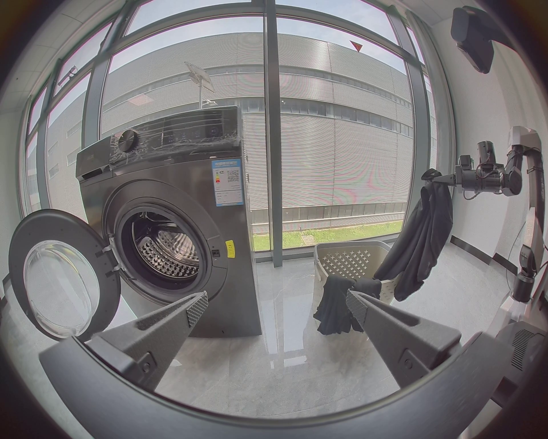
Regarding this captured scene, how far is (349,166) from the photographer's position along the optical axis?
1029mm

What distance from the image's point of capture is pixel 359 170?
1052mm

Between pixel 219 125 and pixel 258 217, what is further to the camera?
pixel 258 217

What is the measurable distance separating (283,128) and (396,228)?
151.2 cm

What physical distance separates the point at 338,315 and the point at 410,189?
5.136ft

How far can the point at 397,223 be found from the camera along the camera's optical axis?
1309 mm

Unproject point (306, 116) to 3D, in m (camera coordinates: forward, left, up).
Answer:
(0.873, -0.220, 0.699)

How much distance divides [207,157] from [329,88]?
1082 millimetres

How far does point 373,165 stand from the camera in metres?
1.050

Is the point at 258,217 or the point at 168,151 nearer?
the point at 168,151

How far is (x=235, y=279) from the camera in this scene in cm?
42.8

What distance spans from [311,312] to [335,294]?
0.359 meters

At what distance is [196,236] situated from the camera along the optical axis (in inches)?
14.80

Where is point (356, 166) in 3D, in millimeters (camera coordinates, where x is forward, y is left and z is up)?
(1037, -650, 418)

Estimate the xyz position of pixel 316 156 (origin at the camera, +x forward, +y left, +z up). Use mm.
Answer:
(975, -303, 445)

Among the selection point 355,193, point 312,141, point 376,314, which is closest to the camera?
point 376,314

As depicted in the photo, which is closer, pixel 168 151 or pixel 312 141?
pixel 168 151

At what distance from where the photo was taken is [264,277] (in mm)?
955

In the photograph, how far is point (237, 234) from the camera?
0.381 m

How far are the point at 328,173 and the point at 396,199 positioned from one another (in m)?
0.836

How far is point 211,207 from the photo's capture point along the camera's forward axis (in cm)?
34.8

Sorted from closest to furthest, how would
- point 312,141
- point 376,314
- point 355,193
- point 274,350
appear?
1. point 376,314
2. point 274,350
3. point 312,141
4. point 355,193

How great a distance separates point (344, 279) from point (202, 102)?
3.950 ft
